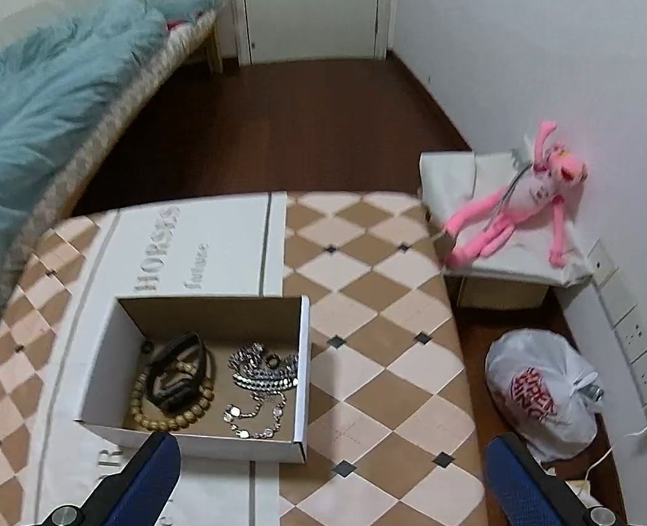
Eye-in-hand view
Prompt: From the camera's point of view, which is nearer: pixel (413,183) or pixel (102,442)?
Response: pixel (102,442)

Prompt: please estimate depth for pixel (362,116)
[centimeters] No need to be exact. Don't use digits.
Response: one hundred sixty-two centimetres

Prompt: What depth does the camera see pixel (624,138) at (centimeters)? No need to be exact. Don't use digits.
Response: fifty-four centimetres

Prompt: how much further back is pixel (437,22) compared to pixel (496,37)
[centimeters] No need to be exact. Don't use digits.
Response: forty-three centimetres

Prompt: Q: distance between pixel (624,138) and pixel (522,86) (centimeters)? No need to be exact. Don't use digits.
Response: forty-two centimetres

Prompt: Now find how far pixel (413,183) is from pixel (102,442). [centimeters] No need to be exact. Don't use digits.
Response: one hundred twenty-two centimetres

